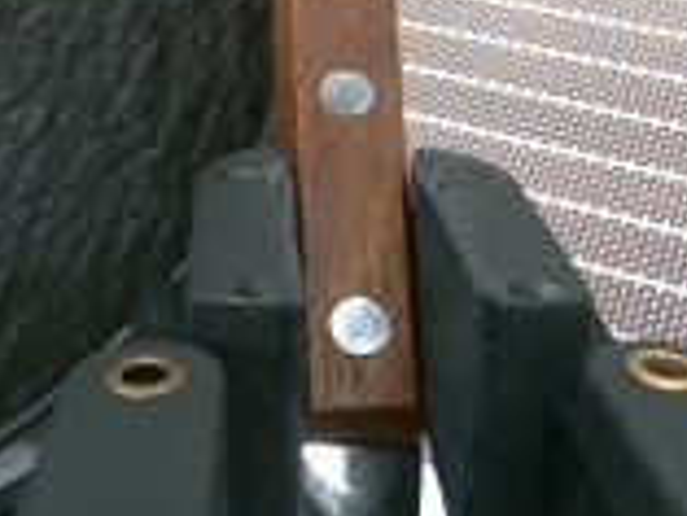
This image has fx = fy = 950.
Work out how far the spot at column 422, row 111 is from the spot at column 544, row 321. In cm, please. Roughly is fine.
They're about 14 centimeters apart.

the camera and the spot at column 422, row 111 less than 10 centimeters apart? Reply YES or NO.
NO.

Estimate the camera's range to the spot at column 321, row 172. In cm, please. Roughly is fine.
It's 10 centimeters away.

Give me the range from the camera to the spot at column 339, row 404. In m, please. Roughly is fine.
It's roughly 0.09 meters from the lens.

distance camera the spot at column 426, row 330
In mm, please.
About 93 millimeters from the camera.

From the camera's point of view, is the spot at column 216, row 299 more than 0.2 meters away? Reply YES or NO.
NO.

